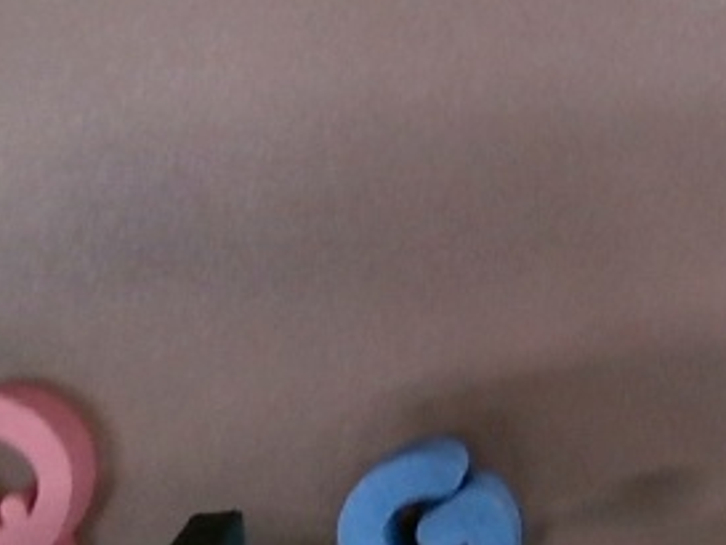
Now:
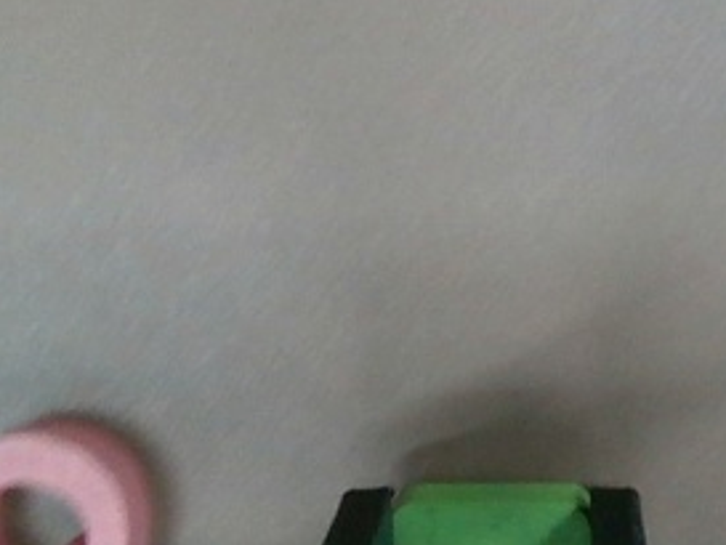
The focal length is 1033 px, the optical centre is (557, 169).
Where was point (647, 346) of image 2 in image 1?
[539, 408]
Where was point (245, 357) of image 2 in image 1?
[190, 356]
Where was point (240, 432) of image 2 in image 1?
[179, 418]
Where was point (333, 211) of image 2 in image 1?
[279, 243]
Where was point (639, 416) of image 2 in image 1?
[524, 465]
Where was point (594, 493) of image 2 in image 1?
on the gripper
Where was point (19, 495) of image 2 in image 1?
out of view
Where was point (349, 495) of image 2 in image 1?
on the gripper
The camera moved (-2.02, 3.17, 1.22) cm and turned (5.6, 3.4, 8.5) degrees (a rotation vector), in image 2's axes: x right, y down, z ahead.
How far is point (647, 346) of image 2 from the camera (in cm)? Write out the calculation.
Match in image 1: (539, 408)
Lens distortion: small
With the camera's turn undone = (539, 408) rotated by (-5.6, -3.4, -8.5) degrees = (521, 522)
Shift in y = 522 − 346 = 176 px
Pixels from centre = 522 − 169 = 353 px
Depth = (focal length × move down − pixels from centre × move ahead) ÷ shift = (1033 × 3.17 − 353 × 1.22) ÷ 176 = (3274.61 − 430.66) ÷ 176 = 2843.95 ÷ 176 = 16.2 cm
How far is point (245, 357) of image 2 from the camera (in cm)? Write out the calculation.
Match in image 1: (190, 356)
Lens distortion: small
With the camera's turn undone = (190, 356) rotated by (-5.6, -3.4, -8.5) degrees = (150, 528)
Shift in y = 528 − 357 = 171 px
Pixels from centre = 528 − 169 = 359 px
Depth = (focal length × move down − pixels from centre × move ahead) ÷ shift = (1033 × 3.17 − 359 × 1.22) ÷ 171 = (3274.61 − 437.98) ÷ 171 = 2836.63 ÷ 171 = 16.6 cm
